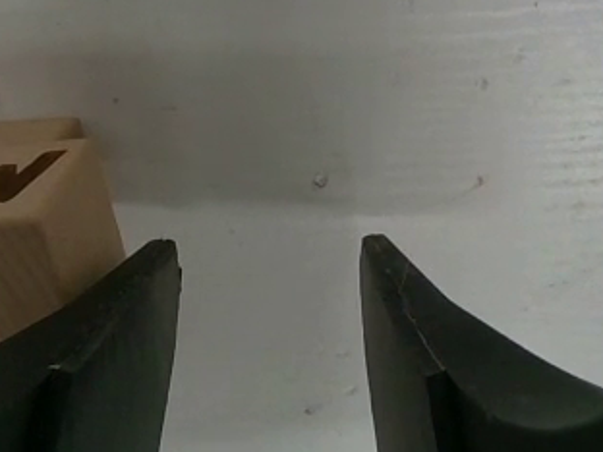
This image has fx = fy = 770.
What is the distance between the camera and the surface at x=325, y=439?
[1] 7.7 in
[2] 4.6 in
[1]
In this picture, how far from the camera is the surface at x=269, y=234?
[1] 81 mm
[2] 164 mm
[2]
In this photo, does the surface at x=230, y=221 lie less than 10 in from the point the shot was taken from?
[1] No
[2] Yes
[2]
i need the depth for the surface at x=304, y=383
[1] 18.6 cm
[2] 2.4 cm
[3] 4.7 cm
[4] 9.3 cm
[1]
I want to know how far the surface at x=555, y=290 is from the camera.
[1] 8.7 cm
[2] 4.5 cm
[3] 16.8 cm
[3]
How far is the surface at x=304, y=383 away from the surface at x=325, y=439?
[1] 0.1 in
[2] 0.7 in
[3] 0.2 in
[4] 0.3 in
[2]
